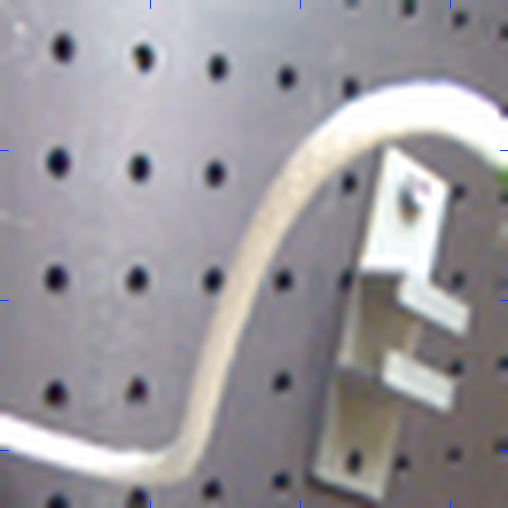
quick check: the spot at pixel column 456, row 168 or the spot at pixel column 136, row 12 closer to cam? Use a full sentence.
Of the spot at pixel column 456, row 168 and the spot at pixel column 136, row 12, the shallower in depth is the spot at pixel column 136, row 12.
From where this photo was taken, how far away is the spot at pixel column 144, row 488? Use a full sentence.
In camera coordinates, the spot at pixel column 144, row 488 has a depth of 9.5 inches.
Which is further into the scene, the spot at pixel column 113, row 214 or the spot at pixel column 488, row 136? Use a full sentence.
Out of the spot at pixel column 113, row 214 and the spot at pixel column 488, row 136, the one further from the camera is the spot at pixel column 113, row 214.
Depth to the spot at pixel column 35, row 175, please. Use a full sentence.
The distance between the lens and the spot at pixel column 35, row 175 is 8.9 inches.
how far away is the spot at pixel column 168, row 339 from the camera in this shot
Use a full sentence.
The range from the camera to the spot at pixel column 168, row 339 is 9.6 inches.
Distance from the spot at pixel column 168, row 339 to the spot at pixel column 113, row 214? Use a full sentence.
As the crow flies, the spot at pixel column 113, row 214 to the spot at pixel column 168, row 339 is 1.3 inches.
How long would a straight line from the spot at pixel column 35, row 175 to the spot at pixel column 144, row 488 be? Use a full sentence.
As the crow flies, the spot at pixel column 35, row 175 to the spot at pixel column 144, row 488 is 3.0 inches.
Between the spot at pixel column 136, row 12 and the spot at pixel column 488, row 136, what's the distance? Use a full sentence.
A string stretched from the spot at pixel column 136, row 12 to the spot at pixel column 488, row 136 would measure 5.5 inches.
